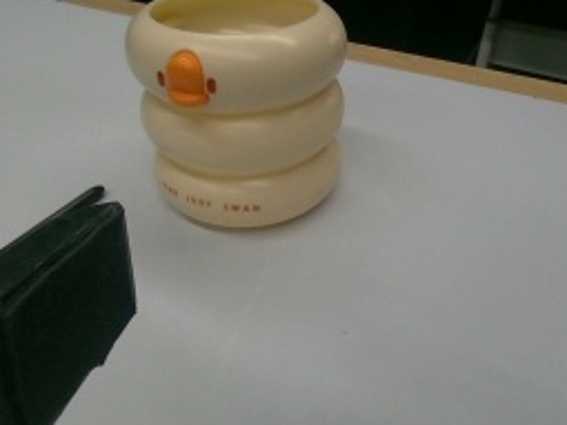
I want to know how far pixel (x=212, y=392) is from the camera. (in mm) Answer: Approximately 182 mm.
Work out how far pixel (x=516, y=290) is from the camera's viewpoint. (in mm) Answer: 211 mm from the camera.
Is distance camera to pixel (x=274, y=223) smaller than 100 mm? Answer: no
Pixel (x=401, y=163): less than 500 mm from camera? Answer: yes
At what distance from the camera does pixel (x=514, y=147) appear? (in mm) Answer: I'd estimate 305 mm.
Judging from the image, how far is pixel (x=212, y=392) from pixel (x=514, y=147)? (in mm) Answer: roughly 242 mm
